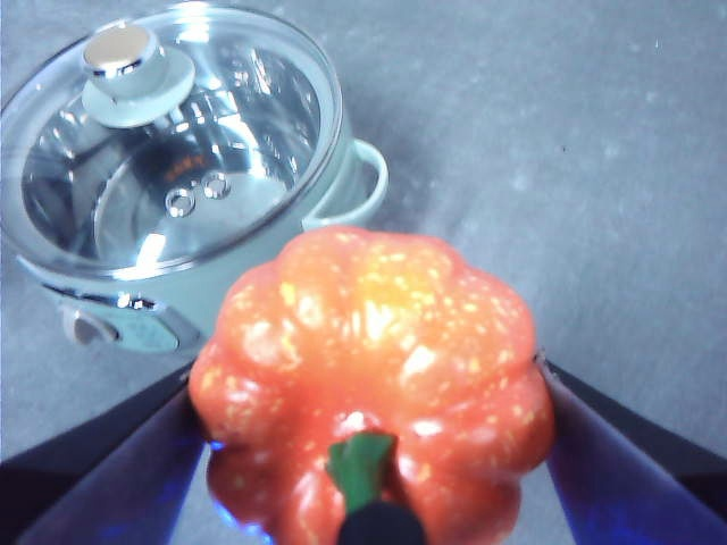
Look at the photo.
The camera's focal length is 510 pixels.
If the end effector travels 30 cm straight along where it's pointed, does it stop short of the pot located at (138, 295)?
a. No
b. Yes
a
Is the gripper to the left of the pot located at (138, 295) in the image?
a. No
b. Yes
a
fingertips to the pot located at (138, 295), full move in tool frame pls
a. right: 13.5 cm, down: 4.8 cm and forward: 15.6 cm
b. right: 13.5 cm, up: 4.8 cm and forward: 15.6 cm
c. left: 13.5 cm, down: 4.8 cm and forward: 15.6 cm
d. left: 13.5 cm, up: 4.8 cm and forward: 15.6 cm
c
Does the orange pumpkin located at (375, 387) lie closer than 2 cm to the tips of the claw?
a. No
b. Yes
a
